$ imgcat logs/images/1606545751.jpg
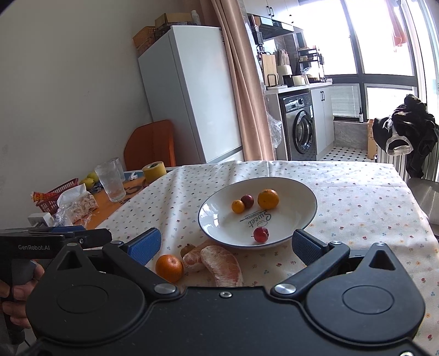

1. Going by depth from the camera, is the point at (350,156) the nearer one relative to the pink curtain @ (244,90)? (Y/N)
N
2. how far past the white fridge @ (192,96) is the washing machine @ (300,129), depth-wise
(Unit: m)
0.785 metres
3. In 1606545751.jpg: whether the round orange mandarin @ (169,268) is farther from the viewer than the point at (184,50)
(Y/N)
N
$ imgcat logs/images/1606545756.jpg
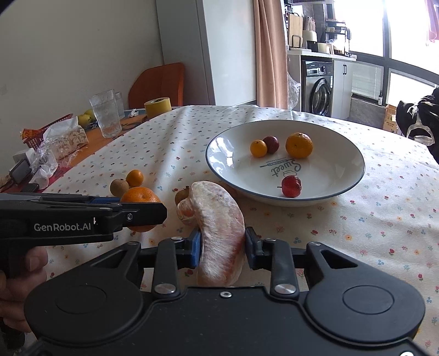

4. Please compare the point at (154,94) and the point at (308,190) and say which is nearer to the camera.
the point at (308,190)
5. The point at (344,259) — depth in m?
0.069 metres
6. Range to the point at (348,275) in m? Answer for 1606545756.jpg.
0.057 metres
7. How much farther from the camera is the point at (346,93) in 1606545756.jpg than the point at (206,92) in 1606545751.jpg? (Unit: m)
0.924 metres
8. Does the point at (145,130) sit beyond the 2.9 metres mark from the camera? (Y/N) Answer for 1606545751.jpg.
N
